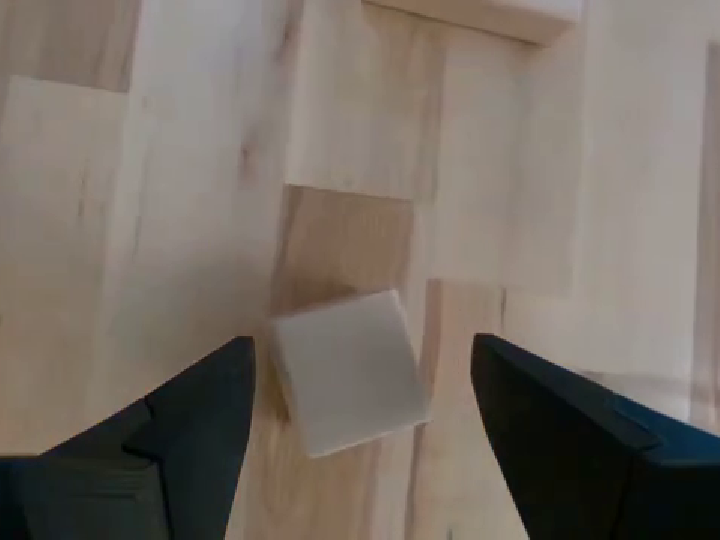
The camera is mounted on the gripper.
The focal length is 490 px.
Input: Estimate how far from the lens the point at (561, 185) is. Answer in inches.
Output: 6.2
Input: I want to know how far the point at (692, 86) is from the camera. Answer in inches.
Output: 6.7
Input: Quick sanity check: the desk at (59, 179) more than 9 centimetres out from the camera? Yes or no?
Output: Yes.
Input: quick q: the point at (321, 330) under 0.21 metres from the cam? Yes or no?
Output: Yes.
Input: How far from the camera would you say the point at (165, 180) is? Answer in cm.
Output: 12.7
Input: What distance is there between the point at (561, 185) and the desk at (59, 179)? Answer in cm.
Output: 14.6
